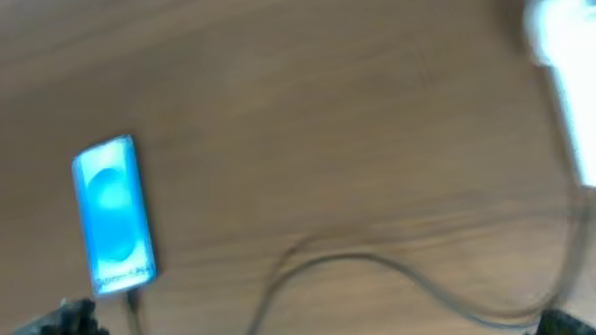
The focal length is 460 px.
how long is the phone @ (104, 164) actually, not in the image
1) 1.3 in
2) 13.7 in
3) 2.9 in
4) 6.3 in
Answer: 4)
